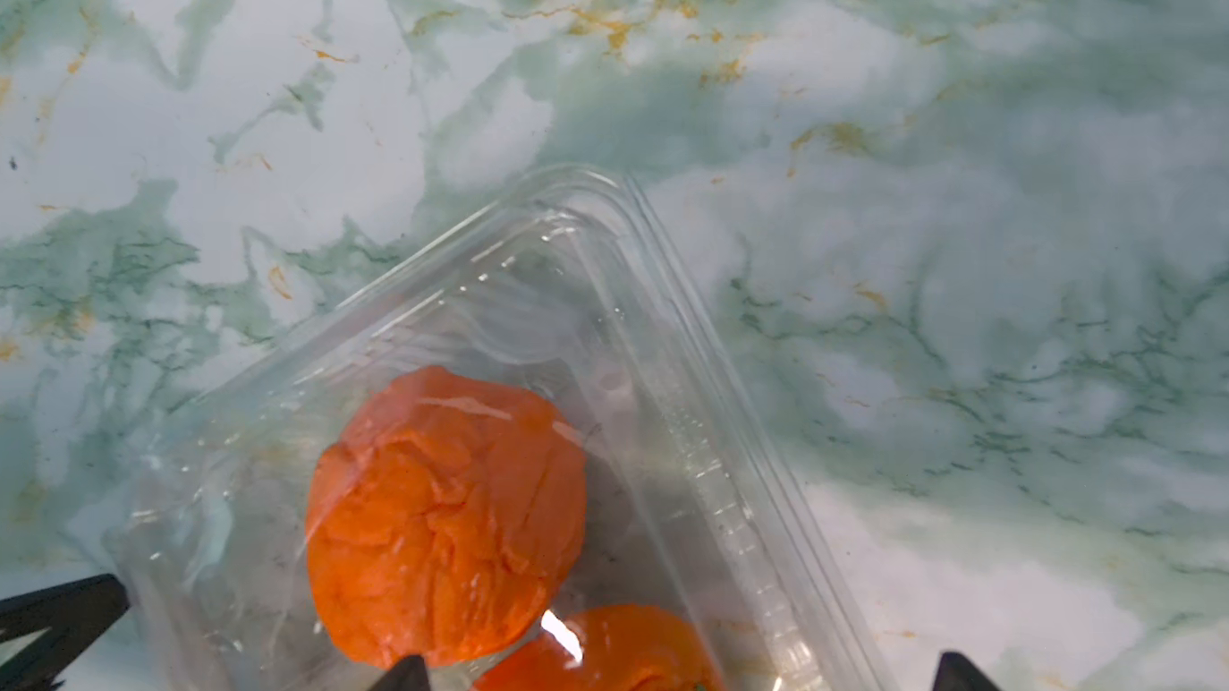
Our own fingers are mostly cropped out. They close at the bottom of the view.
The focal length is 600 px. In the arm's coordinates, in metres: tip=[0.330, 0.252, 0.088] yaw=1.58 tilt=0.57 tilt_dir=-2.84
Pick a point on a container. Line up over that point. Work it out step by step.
Container: at (590, 210)
Going straight down, the gripper lands at: (714, 559)
Gap right in the image ≈ -0.038 m
Gap up in the image ≈ 0.096 m
Image right, in the arm's axes = (cos(yaw), sin(yaw)) = (cos(1.58), sin(1.58)) = (-0.009, 1.000)
Image up, in the arm's axes = (-sin(yaw), cos(yaw)) = (-1.000, -0.009)
Move = gap right × image right + gap up × image up = -0.038 × (-0.009, 1.000) + 0.096 × (-1.000, -0.009) = (-0.096, -0.039) m
Target = tip + move = (0.330, 0.252) + (-0.096, -0.039) = (0.234, 0.213) m
Distance to move = √((-0.096)² + (-0.039)²) = 0.104 m
Lined up already (within 0.02 m)? 0.104 ≥ 0.02, so no
